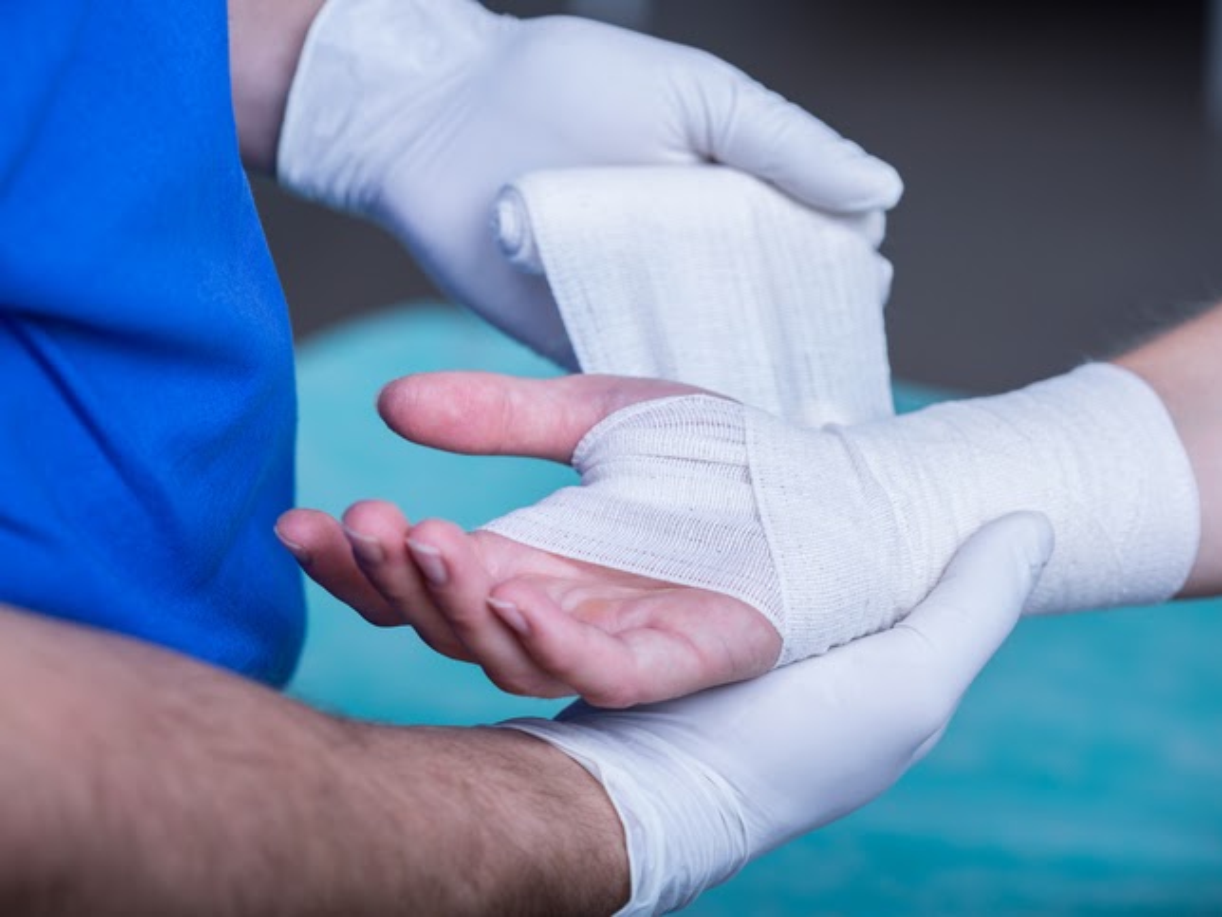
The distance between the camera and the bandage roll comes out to 58.7 centimeters.
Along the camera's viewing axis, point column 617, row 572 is 49.3 centimeters out.
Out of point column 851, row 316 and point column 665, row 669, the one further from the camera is point column 851, row 316.
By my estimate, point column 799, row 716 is 48.6 centimeters from the camera.
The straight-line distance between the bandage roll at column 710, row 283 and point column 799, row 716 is 13.9 centimeters.
